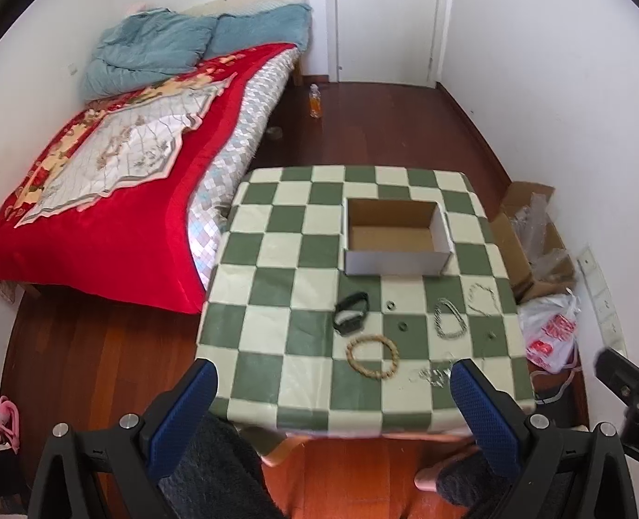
3D distance between the spot at x=307, y=145 and the spot at x=269, y=346:
1359 millimeters
depth of the spot at x=387, y=451:
670 millimeters
the spot at x=245, y=48 distance to camera:
1565 millimeters
camera-to-spot at x=309, y=360 distance:
418 millimeters
the spot at x=157, y=368 observed depth:
849 millimeters
the spot at x=269, y=346 depth estimate:
433 millimeters
the spot at x=307, y=145/the spot at x=352, y=267 closer to camera:
The spot at x=352, y=267
